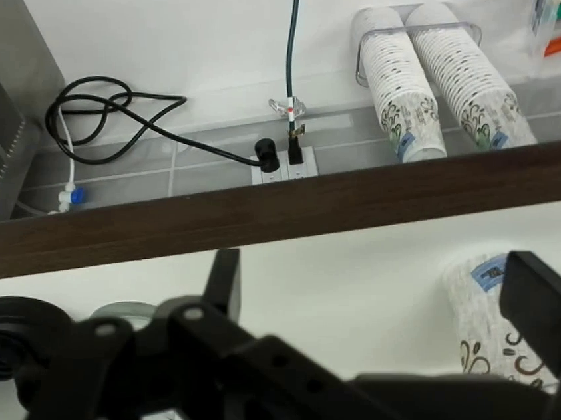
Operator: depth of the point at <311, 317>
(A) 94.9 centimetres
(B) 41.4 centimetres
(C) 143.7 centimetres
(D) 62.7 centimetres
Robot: B
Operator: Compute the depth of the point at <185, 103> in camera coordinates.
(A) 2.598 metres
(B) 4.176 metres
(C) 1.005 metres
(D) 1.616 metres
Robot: C
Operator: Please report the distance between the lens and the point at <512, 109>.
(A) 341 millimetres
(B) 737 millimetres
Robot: B
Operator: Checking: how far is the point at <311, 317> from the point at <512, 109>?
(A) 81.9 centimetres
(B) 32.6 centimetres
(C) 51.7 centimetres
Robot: C
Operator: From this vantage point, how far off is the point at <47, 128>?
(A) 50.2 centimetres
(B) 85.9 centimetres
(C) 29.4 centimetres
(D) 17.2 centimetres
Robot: B
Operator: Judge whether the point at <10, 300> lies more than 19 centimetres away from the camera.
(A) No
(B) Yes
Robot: B
